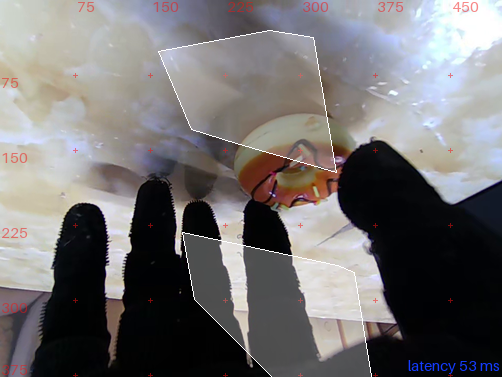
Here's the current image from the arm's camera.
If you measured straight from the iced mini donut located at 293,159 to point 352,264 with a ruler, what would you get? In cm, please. Approx. 20.1 centimetres
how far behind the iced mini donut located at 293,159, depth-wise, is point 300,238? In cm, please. Approx. 10.9 centimetres
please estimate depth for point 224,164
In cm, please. Approx. 13.4 centimetres
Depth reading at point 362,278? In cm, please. Approx. 30.5 centimetres
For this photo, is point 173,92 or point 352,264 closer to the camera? Point 173,92
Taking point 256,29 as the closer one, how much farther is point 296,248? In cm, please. Approx. 14.5 centimetres
